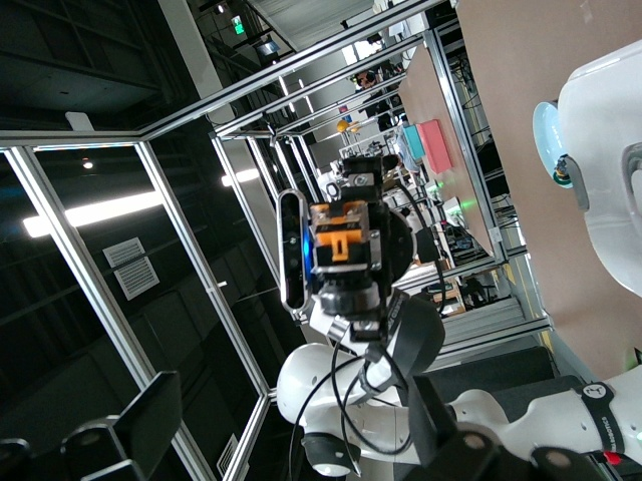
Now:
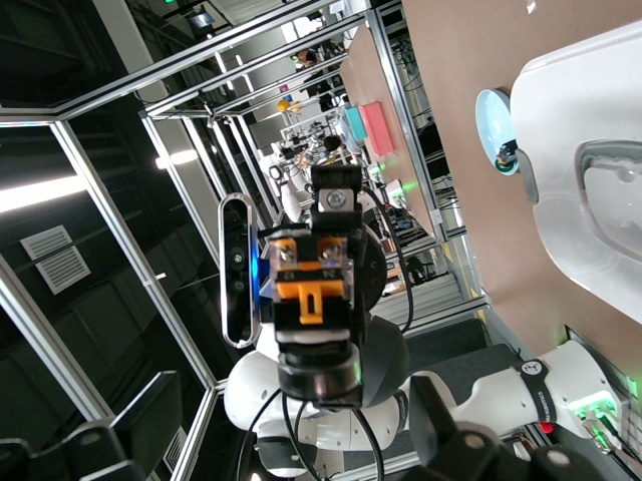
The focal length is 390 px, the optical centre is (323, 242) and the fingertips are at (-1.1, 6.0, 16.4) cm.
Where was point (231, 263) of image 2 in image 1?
[287, 244]
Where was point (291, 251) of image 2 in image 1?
[326, 212]
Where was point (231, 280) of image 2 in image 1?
[287, 257]
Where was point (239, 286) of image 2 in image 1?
[294, 263]
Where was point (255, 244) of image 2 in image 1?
[306, 230]
